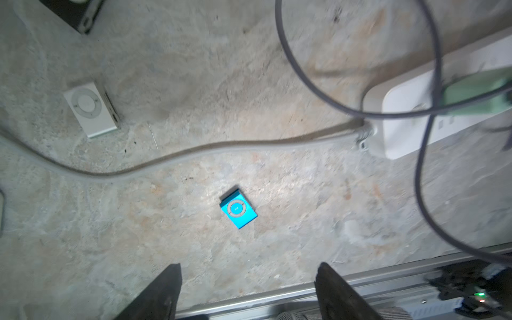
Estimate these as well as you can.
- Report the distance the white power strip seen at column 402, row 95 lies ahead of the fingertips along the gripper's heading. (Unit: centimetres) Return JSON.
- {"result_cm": 12.0}
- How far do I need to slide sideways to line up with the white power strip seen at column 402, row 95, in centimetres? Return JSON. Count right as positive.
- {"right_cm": 14.8}
